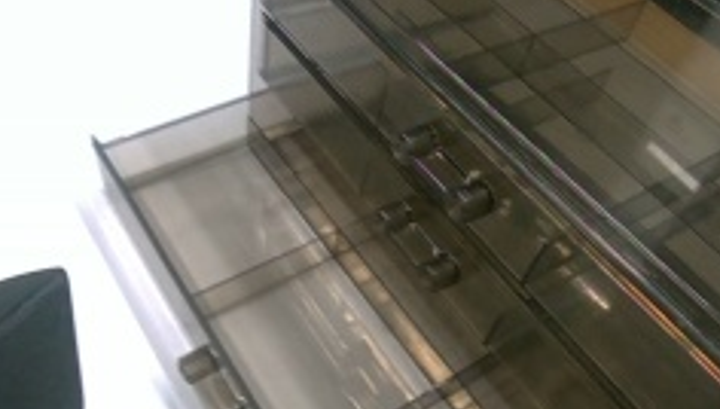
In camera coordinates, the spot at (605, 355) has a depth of 0.169m.
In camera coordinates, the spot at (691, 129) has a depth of 0.251m.
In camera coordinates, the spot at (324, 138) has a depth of 0.250m.
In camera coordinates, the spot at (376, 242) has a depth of 0.236m.
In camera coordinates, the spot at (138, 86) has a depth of 0.327m.
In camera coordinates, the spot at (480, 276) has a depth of 0.200m.
